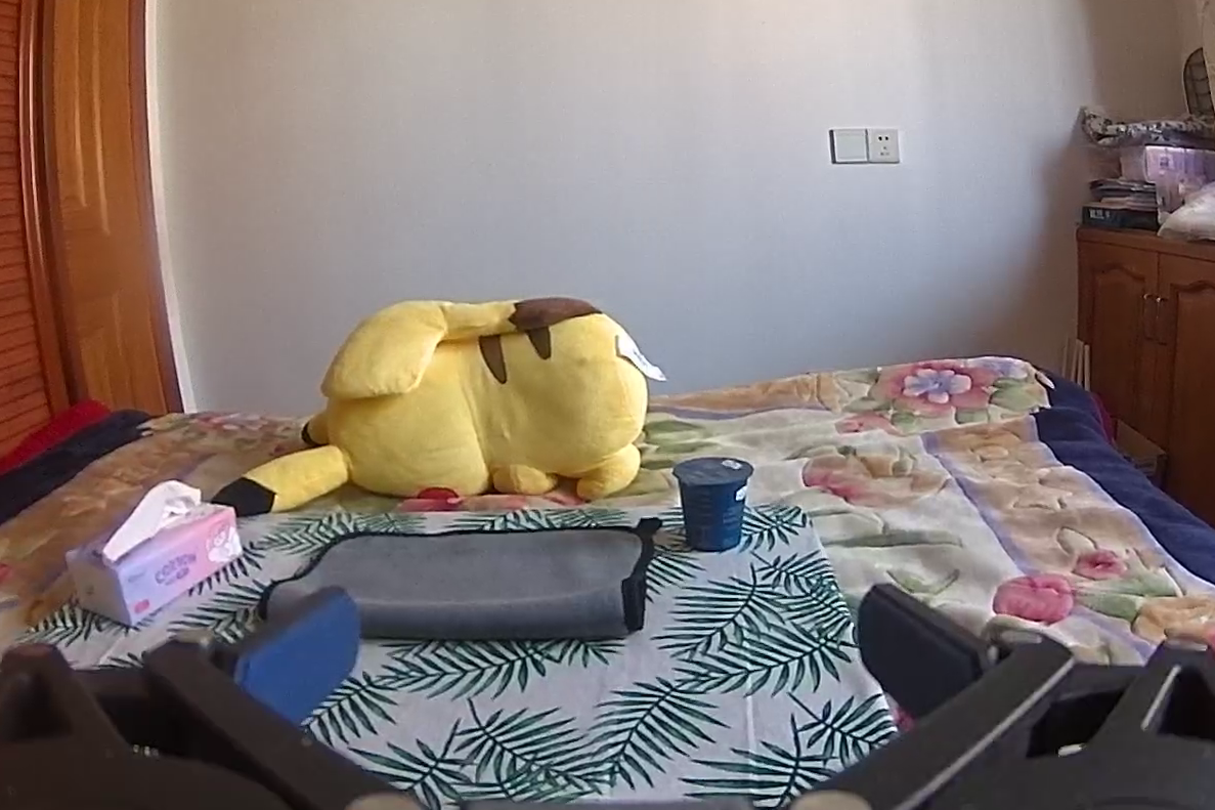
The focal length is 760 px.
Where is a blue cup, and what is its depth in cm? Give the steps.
Location: (712, 483)
Opposite edges: (681, 504), (744, 504)
Size in pixels = 744 − 681 = 63 px
Real size ≈ 5.3 cm
Depth = focal length × real size / size in pixels = 760 × 5.3 / 63 = 63.9 cm
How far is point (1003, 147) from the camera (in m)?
1.60
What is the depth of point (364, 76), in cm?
171.7
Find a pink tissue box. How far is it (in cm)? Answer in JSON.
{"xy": [156, 571], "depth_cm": 54.6}
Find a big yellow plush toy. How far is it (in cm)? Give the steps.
Location: (508, 395)
Opposite edges: (433, 301), (441, 487)
Size in pixels = √((441 − 433)² + (487 − 301)²) = 186 px
Real size ≈ 21.4 cm
Depth = focal length × real size / size in pixels = 760 × 21.4 / 186 = 87.4 cm
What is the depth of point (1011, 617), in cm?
49.1
